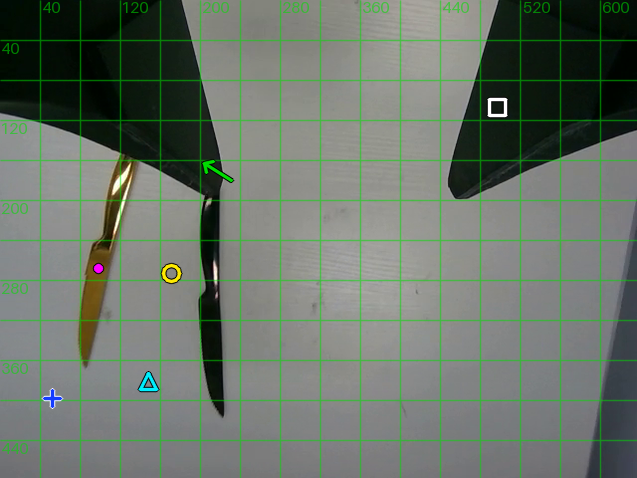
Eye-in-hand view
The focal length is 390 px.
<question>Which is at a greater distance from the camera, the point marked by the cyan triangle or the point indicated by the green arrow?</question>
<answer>The point marked by the cyan triangle.</answer>
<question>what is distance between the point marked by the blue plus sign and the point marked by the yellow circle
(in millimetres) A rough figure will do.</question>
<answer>Approx. 169 mm.</answer>
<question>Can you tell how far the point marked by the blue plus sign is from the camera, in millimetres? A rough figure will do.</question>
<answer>Approx. 363 mm.</answer>
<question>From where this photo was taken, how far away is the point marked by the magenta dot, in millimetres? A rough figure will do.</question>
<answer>Approx. 348 mm.</answer>
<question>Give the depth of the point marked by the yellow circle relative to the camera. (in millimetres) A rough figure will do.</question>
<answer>Approx. 352 mm.</answer>
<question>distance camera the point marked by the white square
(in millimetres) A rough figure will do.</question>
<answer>Approx. 112 mm.</answer>
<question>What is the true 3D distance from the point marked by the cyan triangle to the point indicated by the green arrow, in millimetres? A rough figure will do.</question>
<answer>Approx. 311 mm.</answer>
